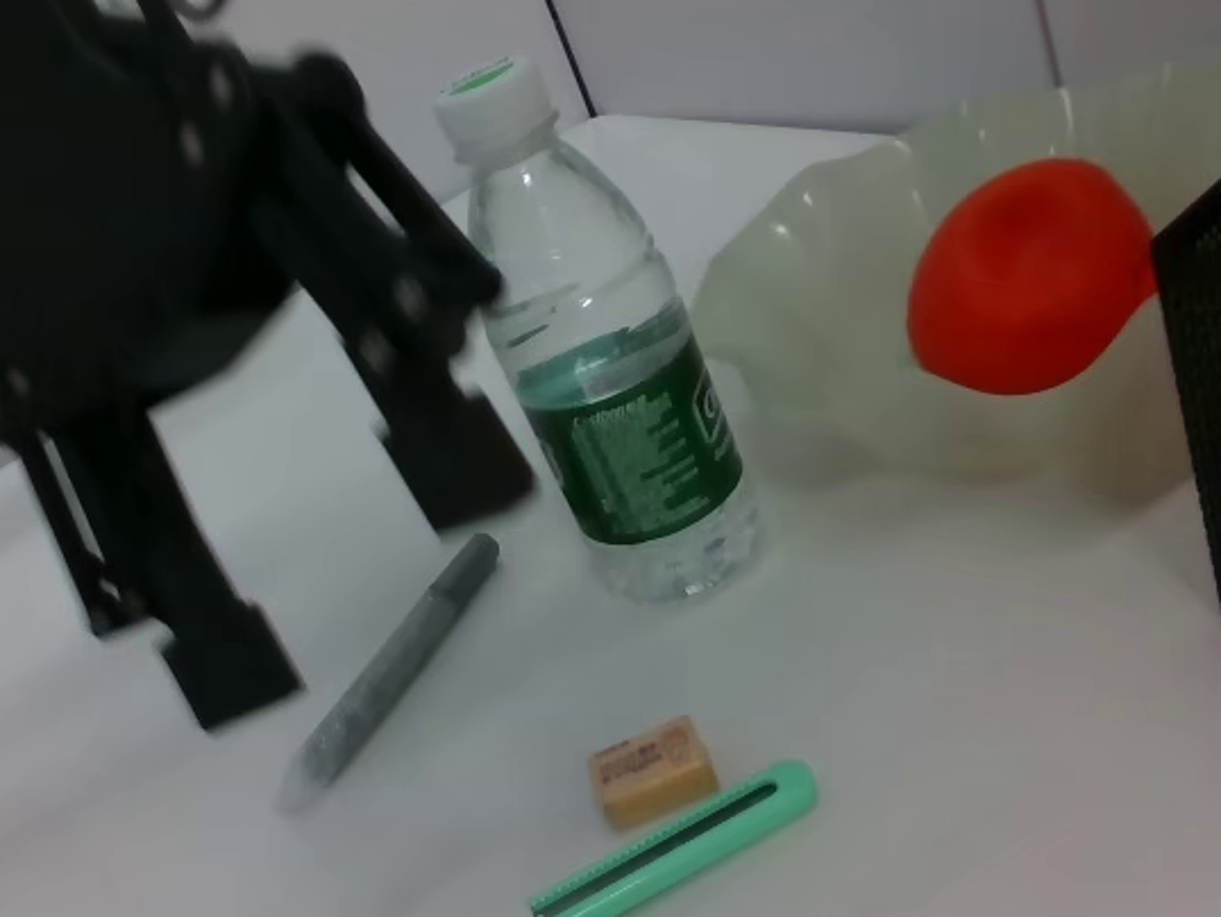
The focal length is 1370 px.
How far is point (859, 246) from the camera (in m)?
0.543
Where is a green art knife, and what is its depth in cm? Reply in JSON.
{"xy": [643, 881], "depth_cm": 35.2}
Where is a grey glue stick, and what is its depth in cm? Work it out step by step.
Location: (393, 668)
Opposite edges: (281, 812), (496, 542)
Apparent span = √((496 − 281)² + (812 − 542)²) = 345 px
True span ≈ 12.7 cm
Depth = focal length × true span ÷ apparent span = 1370 × 12.7 ÷ 345 = 50.4 cm
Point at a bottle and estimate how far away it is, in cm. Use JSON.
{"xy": [613, 402], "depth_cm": 41.3}
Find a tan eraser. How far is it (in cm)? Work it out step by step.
Location: (654, 770)
Opposite edges: (595, 800), (707, 750)
Apparent span = √((707 − 595)² + (800 − 750)²) = 123 px
True span ≈ 3.3 cm
Depth = focal length × true span ÷ apparent span = 1370 × 3.3 ÷ 123 = 36.8 cm
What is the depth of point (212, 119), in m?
0.253
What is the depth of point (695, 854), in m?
0.354
